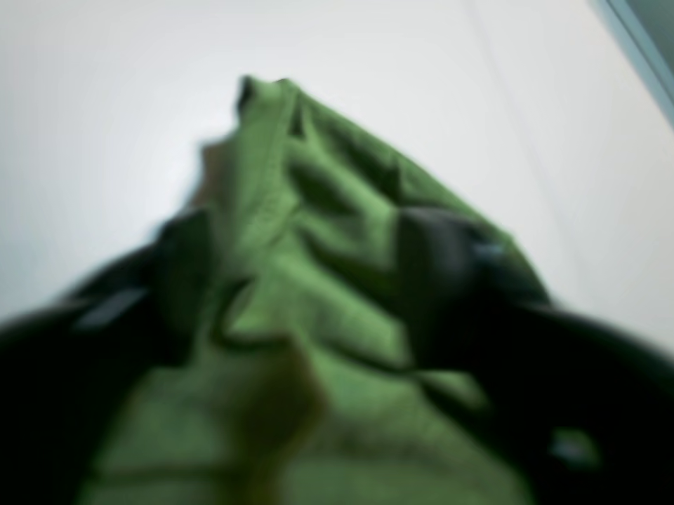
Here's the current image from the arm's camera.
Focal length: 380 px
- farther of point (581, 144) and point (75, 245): point (581, 144)
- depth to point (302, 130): 18.1 centimetres
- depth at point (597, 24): 46.4 centimetres
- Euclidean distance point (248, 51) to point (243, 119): 4.1 centimetres
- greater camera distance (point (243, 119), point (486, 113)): point (486, 113)
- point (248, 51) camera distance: 18.7 centimetres
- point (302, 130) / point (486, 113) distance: 16.7 centimetres
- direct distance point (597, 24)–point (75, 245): 58.0 centimetres
